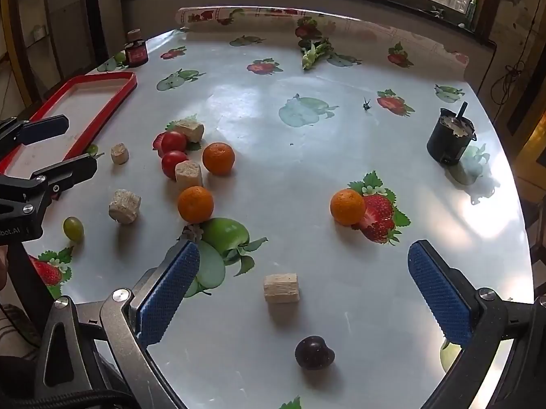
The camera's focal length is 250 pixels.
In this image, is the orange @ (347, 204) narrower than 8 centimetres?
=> yes
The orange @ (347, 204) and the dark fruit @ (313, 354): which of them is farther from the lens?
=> orange
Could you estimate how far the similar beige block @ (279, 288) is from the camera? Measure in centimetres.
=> 17.3
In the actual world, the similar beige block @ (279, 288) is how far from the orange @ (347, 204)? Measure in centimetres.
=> 10.0
